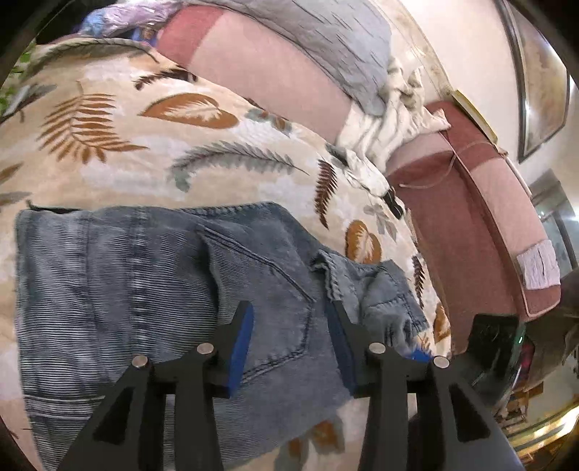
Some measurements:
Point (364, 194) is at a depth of 58 cm.
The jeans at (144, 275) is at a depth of 11 cm.
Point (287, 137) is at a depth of 44 cm.
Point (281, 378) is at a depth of 16 cm.
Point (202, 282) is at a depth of 13 cm.
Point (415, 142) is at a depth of 70 cm.
